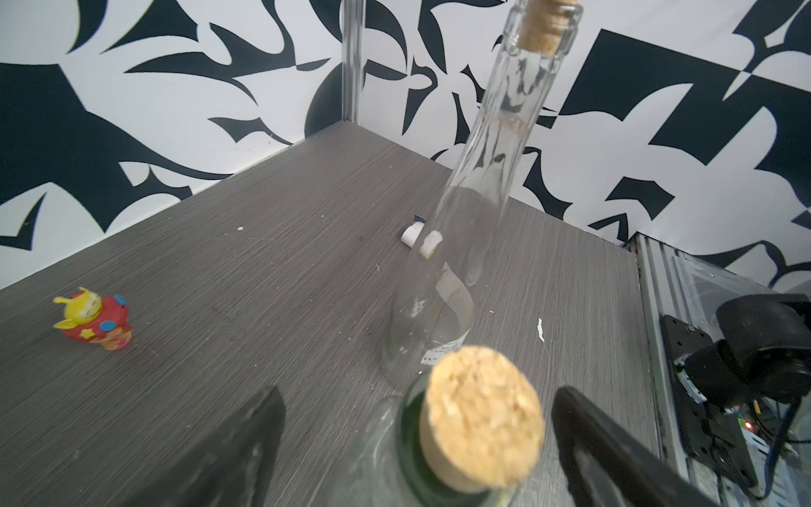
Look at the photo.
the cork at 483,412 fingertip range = 50 millimetres
